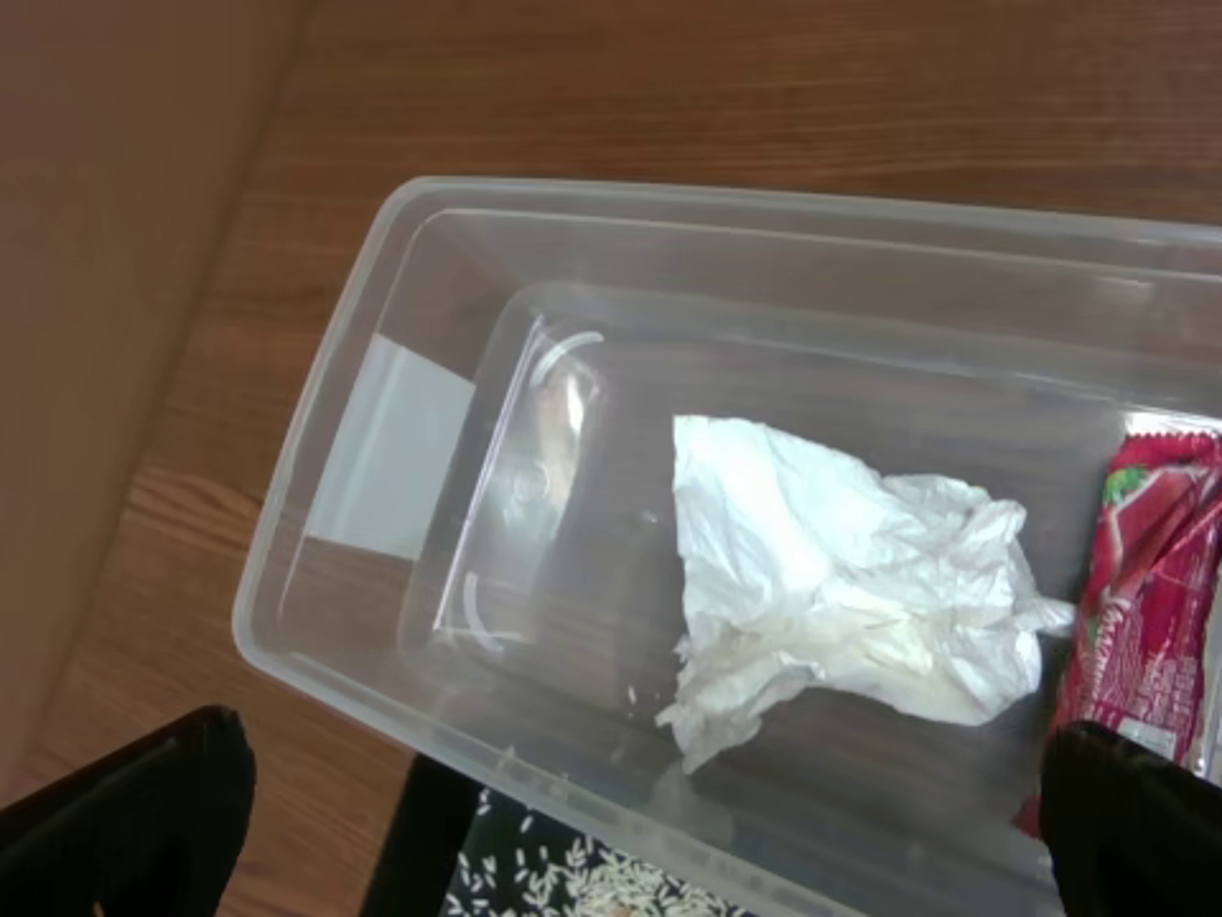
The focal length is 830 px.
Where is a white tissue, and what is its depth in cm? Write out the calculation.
Pixel: (861, 594)
Endpoints: (685, 593), (1072, 616)
Size in pixels = sqrt((1072 - 685)^2 + (616 - 593)^2) = 388 px
Actual size ≈ 12.2 cm
Distance from the camera = focal length * actual size / size in pixels = 830 * 12.2 / 388 = 26.1 cm
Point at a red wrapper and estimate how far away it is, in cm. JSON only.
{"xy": [1177, 475], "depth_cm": 25.6}
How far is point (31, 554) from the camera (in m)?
0.463
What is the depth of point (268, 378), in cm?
47.3
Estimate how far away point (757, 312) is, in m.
0.335
